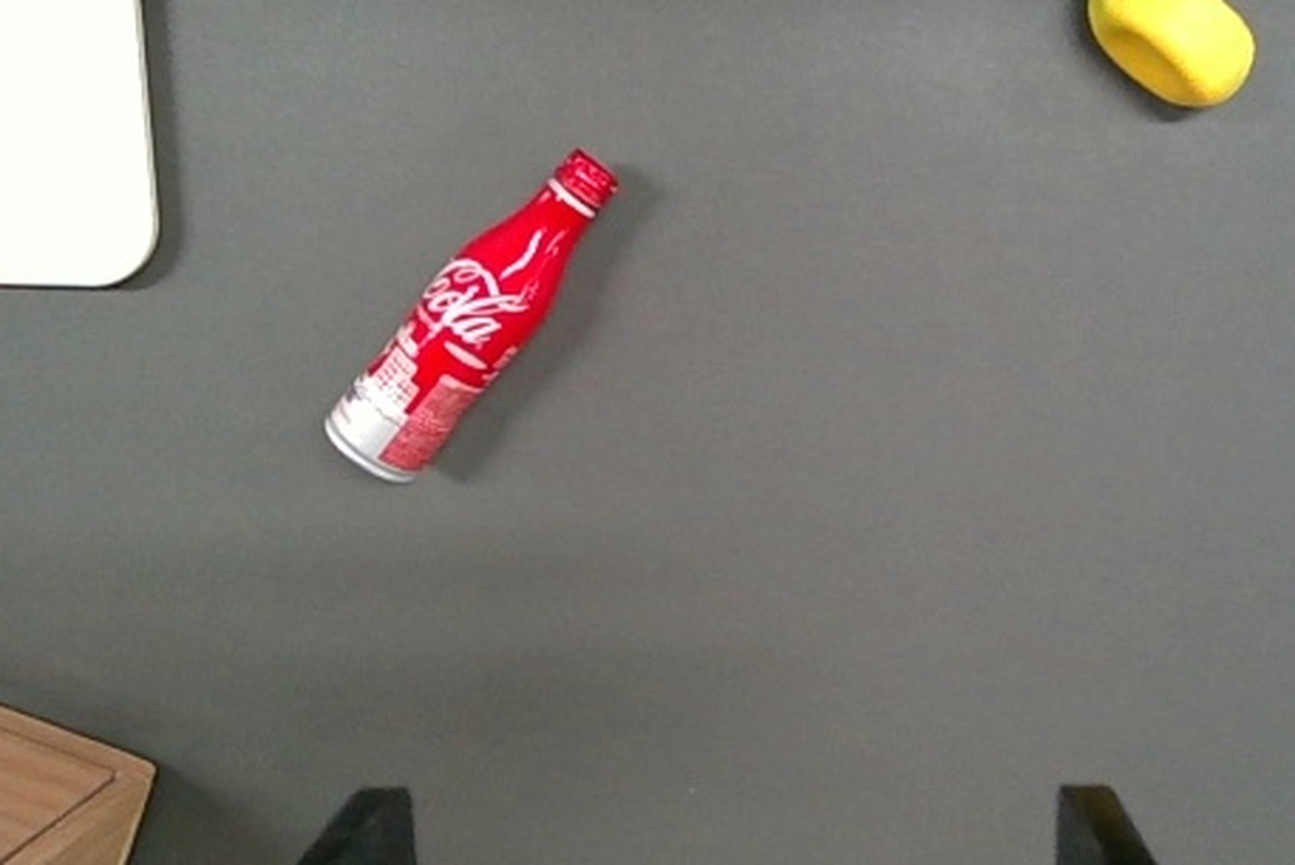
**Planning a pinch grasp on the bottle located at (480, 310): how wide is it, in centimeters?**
5.2 cm

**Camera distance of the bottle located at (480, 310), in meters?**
0.514 m

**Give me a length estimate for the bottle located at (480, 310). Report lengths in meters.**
0.189 m

